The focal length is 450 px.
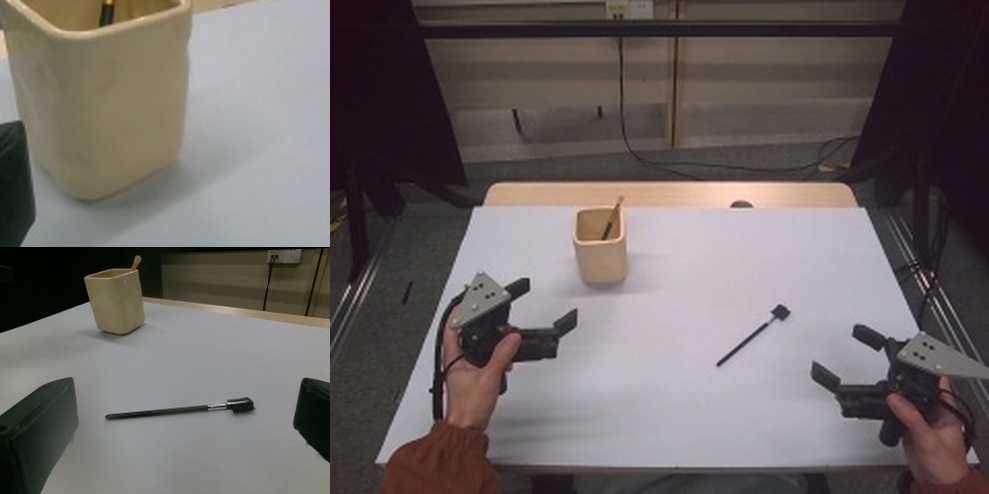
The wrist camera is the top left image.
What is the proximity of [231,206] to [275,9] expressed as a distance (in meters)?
0.32

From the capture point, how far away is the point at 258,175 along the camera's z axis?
11.49 inches

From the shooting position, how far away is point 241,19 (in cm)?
48.4

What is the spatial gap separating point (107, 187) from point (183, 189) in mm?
49

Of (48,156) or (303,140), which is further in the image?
(303,140)

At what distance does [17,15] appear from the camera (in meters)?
0.22

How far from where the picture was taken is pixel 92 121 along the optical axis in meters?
0.23

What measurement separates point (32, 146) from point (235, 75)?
0.615ft

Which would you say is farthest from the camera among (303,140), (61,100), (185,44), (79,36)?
(303,140)

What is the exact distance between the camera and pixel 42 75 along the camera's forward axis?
22.2cm

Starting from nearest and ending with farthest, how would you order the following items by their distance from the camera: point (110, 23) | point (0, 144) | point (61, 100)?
1. point (0, 144)
2. point (61, 100)
3. point (110, 23)

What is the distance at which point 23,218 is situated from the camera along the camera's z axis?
8.8 centimetres

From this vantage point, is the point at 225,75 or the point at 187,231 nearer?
the point at 187,231

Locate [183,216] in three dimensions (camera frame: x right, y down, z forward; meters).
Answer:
(0.011, 0.054, 0.262)

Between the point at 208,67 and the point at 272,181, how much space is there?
14.5 centimetres

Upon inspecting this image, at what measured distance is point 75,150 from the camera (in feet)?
0.78

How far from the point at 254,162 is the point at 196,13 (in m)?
0.28

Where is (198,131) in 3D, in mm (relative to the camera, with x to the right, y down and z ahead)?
(24, 6, 325)

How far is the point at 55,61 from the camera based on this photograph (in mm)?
208

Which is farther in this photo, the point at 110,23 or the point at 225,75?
the point at 225,75

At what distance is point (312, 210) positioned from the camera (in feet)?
0.88

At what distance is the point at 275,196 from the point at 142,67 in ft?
0.39

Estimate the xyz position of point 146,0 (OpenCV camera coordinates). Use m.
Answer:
(-0.011, -0.073, 0.265)
